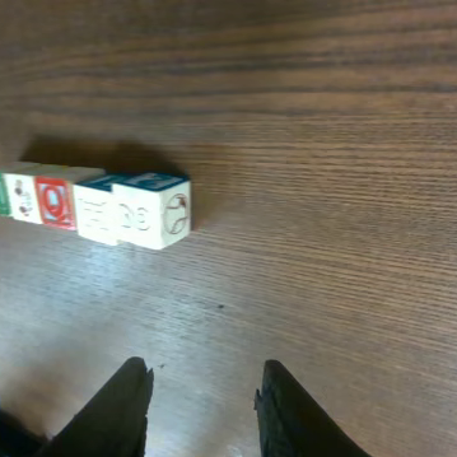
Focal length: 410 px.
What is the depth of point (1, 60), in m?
0.27
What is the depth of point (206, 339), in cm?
25.0
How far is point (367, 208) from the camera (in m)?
0.17
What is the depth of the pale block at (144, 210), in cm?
21.4
